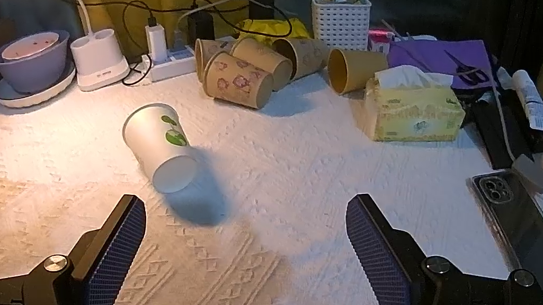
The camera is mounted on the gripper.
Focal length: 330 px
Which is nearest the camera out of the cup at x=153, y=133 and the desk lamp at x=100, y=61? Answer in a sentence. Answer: Pretty sure it's the cup.
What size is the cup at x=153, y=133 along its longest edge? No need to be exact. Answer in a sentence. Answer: I'd put the cup at x=153, y=133 at 99mm.
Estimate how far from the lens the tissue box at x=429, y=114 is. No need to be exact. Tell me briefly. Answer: Around 348mm.
